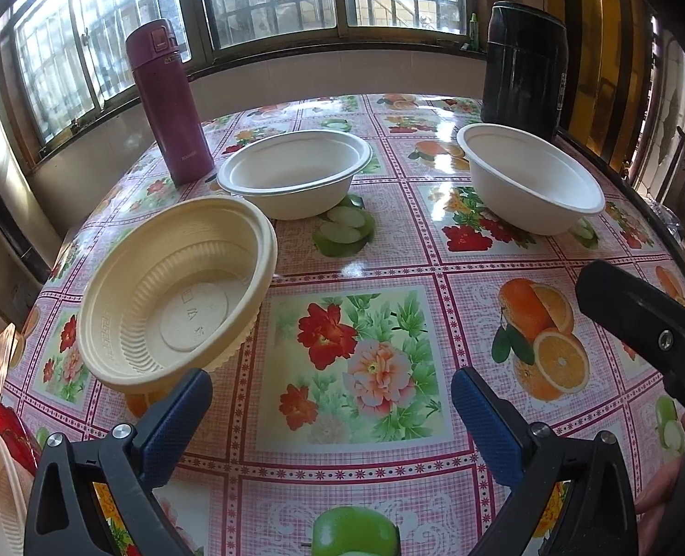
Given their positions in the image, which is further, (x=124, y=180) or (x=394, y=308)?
(x=124, y=180)

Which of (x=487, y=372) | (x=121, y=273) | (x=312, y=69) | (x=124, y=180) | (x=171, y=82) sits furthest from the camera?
(x=312, y=69)

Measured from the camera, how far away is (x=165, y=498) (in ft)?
0.313

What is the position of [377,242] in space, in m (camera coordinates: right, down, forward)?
(0.026, -0.026, 0.208)

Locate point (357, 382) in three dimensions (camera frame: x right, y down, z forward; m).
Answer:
(0.008, 0.054, 0.142)

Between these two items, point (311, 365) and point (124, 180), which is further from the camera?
point (124, 180)

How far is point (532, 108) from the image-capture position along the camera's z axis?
1.041ft

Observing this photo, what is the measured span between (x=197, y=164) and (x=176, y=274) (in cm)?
19.3

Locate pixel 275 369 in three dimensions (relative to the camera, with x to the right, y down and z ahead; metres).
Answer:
(-0.037, 0.051, 0.149)

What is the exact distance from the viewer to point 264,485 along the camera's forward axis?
107 mm

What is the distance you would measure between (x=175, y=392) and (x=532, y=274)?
228 millimetres

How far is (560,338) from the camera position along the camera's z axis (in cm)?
14.4

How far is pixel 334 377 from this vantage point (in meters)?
0.144

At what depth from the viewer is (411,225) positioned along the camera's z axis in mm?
220

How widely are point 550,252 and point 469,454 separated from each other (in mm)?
177

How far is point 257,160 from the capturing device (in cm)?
25.2

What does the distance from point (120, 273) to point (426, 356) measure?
0.698ft

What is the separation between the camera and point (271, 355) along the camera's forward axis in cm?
15.6

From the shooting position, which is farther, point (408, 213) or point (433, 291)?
point (408, 213)

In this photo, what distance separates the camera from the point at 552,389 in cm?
12.4

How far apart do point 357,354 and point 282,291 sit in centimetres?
6.7

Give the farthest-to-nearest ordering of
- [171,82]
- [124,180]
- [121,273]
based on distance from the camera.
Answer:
[124,180] > [171,82] > [121,273]

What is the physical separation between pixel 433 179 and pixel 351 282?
157 mm
